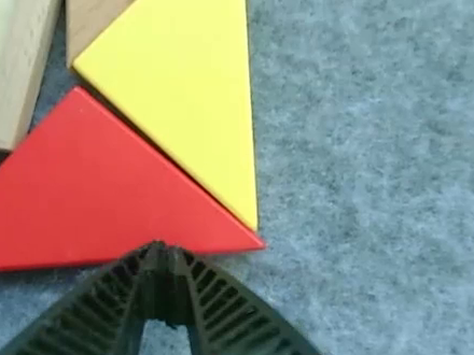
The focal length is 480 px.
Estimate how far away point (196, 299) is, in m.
0.100
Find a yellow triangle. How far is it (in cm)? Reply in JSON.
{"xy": [170, 61], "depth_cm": 13.4}
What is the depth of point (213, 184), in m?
0.129
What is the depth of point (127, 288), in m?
0.104
